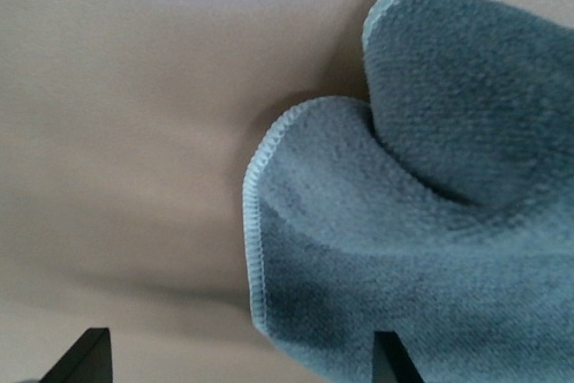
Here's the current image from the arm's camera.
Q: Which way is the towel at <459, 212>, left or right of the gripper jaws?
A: Going by the photo, right.
